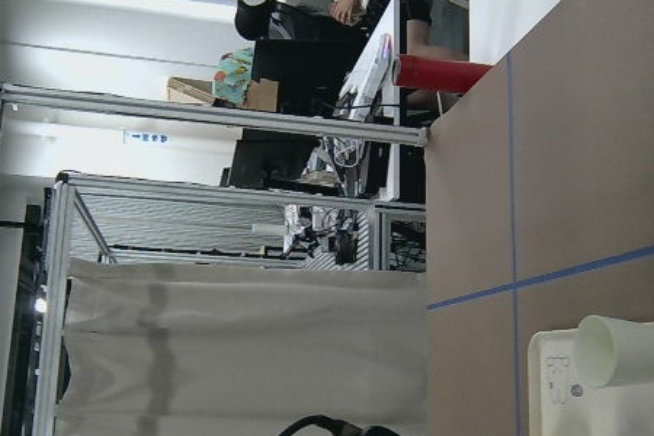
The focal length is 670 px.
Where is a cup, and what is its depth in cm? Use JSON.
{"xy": [618, 353], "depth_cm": 68.1}
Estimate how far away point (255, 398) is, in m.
1.95
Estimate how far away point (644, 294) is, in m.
0.77
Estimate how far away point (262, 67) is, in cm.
222.2
